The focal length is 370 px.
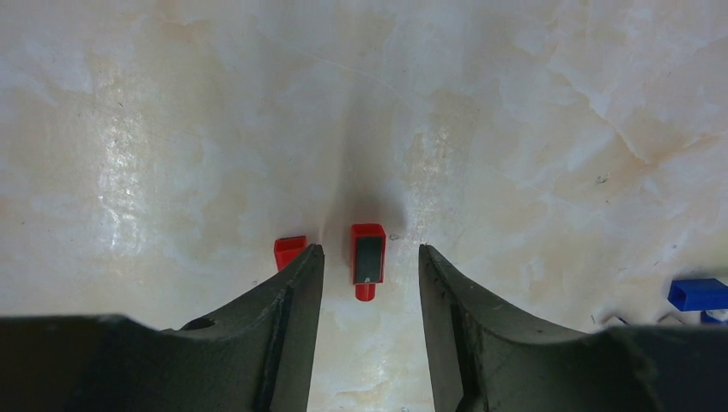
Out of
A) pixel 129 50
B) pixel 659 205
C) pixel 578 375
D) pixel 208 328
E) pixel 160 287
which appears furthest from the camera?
pixel 659 205

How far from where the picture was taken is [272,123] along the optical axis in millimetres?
139

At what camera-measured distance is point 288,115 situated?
0.456 feet

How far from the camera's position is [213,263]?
6.14 inches

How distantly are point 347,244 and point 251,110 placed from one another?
0.067m

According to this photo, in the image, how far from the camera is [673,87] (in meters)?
0.160

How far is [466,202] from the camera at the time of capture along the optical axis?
0.164 m

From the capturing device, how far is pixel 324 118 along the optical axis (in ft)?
0.464

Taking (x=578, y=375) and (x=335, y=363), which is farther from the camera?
(x=335, y=363)

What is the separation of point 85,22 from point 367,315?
15.6 cm

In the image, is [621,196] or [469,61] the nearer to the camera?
[469,61]

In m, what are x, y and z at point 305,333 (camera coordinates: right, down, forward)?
(-0.018, 0.036, 0.104)

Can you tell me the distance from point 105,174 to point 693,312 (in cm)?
30.5

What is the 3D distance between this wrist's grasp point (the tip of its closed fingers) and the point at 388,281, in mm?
30

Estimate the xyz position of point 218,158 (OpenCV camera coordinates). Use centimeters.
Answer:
(-5.8, -1.8, 14.1)

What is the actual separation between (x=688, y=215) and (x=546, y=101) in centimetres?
10.7

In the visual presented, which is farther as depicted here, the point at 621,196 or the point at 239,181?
the point at 621,196

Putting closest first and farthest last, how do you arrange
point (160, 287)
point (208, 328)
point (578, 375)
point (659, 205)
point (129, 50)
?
point (578, 375)
point (208, 328)
point (129, 50)
point (160, 287)
point (659, 205)

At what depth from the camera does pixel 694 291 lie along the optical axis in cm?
19.3

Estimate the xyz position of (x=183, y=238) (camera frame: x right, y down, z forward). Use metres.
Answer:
(-0.076, 0.013, 0.150)

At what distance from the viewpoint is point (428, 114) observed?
14.7 centimetres

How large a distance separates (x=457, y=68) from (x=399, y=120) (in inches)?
1.16

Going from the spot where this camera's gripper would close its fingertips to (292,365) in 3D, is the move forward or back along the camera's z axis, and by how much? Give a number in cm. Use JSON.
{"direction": "back", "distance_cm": 6.3}

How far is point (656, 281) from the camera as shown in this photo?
7.87 inches

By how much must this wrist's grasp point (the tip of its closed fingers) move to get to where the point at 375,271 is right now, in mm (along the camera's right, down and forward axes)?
(2, 8, 6)

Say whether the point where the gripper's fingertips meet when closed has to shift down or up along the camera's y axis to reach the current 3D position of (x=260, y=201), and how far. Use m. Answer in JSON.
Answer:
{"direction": "up", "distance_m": 0.021}

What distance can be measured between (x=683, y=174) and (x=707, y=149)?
0.58 inches
